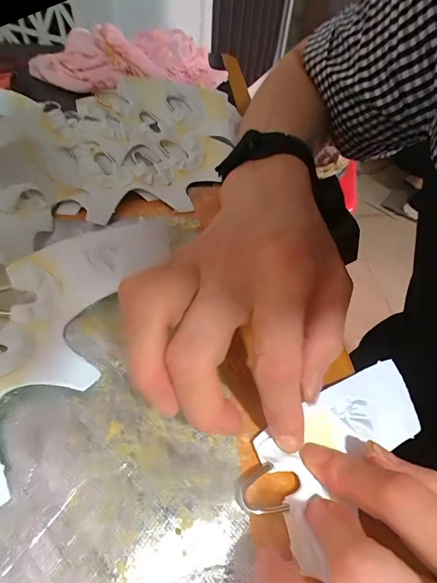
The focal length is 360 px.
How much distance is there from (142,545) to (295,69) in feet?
1.288

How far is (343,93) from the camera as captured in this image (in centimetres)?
27.6

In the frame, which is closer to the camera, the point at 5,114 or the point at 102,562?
the point at 102,562

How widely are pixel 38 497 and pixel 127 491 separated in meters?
0.036

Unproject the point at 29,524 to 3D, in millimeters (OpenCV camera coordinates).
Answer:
(-75, 92, 144)

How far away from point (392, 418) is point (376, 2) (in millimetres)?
262

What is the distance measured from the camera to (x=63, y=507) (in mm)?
148

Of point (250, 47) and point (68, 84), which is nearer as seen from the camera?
point (68, 84)

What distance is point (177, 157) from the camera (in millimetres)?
308

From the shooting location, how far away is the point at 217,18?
664 millimetres

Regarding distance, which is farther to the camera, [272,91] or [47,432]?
[272,91]

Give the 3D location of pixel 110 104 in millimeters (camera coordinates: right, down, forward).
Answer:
(-92, -160, 311)

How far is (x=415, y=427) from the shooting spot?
18.7 centimetres

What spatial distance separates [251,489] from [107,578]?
0.207ft

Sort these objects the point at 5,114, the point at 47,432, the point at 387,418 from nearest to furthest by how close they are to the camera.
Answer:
1. the point at 47,432
2. the point at 387,418
3. the point at 5,114

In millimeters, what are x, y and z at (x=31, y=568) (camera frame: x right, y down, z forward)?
(-70, 103, 135)

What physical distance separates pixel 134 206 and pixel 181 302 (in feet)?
0.498

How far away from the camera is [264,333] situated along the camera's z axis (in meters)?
0.148

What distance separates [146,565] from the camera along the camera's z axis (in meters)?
0.137

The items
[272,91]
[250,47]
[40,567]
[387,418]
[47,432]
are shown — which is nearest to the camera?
[40,567]

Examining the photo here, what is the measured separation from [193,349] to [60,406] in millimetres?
84

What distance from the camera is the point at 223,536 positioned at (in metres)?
0.146

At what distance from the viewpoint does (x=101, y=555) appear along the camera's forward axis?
0.137 metres
